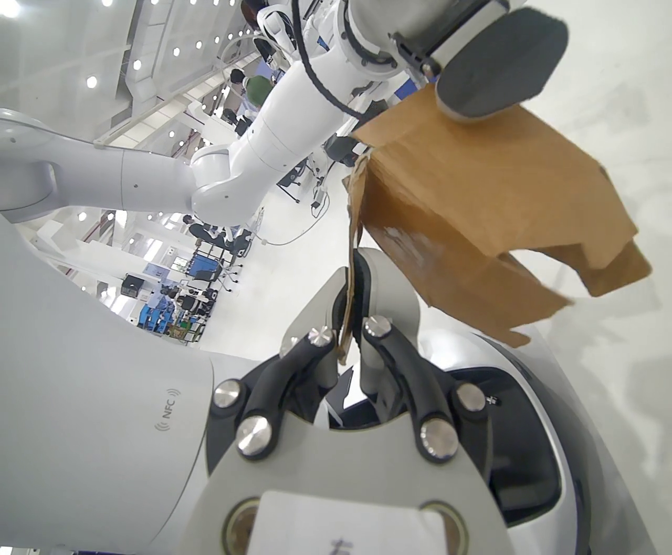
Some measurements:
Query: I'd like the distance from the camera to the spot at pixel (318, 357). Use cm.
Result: roughly 7.9 centimetres
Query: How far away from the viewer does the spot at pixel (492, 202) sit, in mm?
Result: roughly 105 millimetres
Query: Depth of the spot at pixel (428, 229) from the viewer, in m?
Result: roughly 0.117 metres
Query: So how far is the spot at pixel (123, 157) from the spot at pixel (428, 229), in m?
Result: roughly 0.418 metres
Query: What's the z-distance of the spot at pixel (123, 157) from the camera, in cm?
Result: roughly 32.4 centimetres
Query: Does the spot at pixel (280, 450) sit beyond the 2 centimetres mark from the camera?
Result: yes
